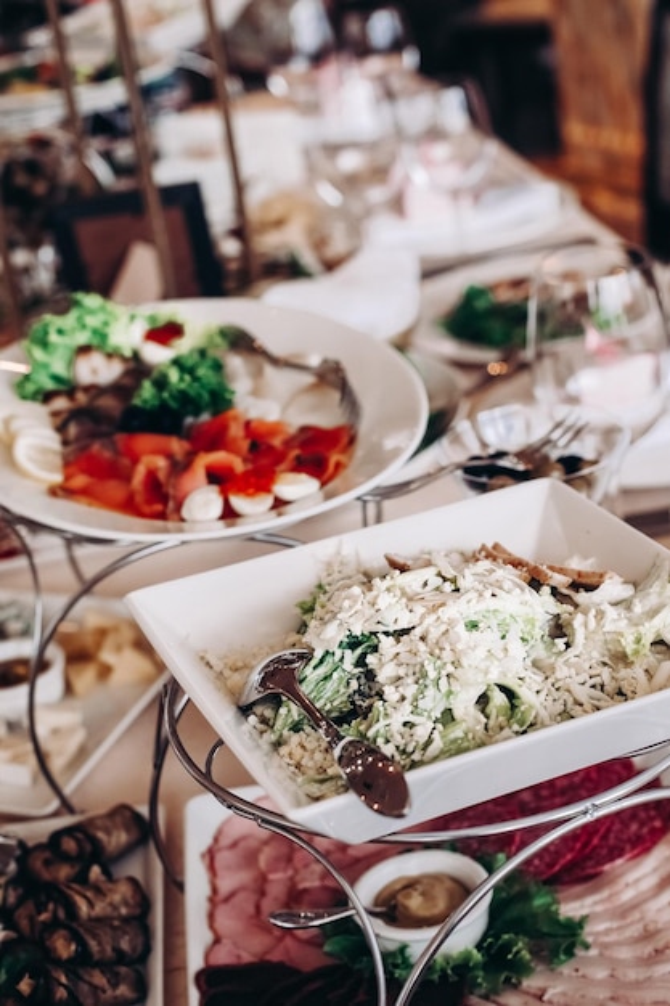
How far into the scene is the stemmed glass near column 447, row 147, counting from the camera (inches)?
89 inches

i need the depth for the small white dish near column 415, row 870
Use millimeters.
1163 millimeters

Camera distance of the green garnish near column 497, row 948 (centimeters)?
111 centimeters

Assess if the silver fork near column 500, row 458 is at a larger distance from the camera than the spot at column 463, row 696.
Yes

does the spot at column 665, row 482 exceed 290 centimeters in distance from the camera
No

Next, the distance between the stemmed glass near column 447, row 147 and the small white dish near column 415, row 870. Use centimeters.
129 centimeters

